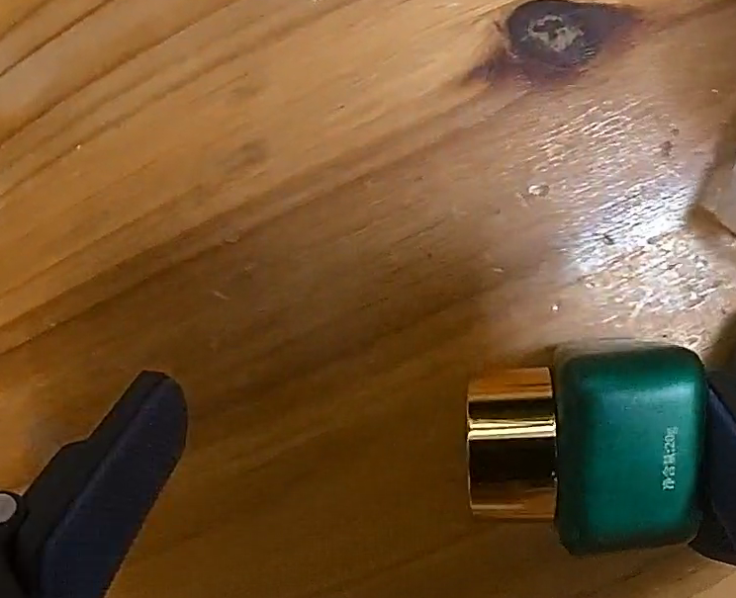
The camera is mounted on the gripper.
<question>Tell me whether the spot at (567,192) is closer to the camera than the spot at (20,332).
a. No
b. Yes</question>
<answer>b</answer>
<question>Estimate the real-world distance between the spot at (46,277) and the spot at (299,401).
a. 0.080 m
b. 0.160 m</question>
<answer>a</answer>
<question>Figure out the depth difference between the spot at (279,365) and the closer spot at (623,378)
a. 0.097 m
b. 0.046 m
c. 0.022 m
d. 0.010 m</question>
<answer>b</answer>
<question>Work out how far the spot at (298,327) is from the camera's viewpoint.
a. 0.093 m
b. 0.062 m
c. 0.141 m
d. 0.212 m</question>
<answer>c</answer>
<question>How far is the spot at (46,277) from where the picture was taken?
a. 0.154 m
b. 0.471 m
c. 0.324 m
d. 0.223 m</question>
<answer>a</answer>
